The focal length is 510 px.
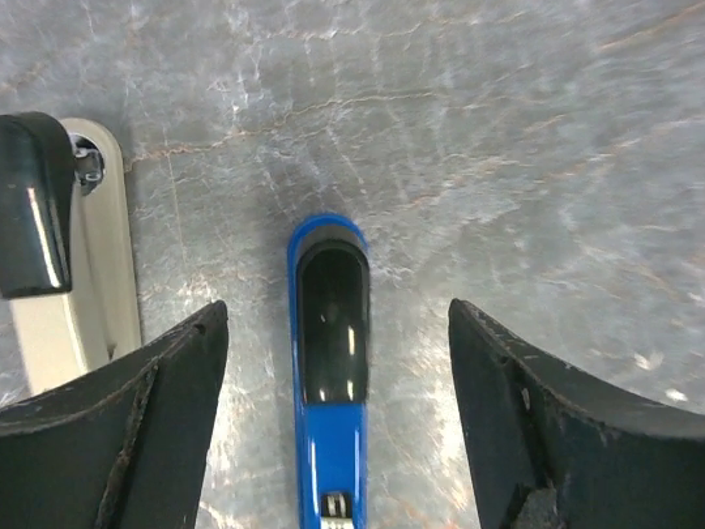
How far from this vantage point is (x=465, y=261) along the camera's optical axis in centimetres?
24.8

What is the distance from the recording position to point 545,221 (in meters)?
0.250

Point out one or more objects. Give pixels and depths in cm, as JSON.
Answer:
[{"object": "black cap", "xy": [63, 260], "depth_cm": 18.1}, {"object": "blue stapler", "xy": [330, 378], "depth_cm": 19.1}]

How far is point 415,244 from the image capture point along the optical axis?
0.245 meters

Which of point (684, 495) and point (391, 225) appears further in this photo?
point (391, 225)

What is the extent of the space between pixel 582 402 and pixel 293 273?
143mm

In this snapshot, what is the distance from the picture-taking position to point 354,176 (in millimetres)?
239

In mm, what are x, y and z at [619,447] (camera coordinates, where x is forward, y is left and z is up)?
(60, -31, -21)

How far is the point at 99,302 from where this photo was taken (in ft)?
0.742

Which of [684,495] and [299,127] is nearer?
[684,495]

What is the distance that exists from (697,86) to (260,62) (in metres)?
0.215

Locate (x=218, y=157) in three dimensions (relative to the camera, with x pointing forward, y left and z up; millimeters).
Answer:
(233, 62, 49)

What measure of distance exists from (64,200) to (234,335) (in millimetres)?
95

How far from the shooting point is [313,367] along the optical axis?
7.47 inches

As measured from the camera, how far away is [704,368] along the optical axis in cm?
26.4

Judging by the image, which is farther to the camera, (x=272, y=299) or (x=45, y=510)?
(x=272, y=299)

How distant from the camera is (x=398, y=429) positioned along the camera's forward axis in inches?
9.91

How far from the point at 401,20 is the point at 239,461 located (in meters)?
0.222
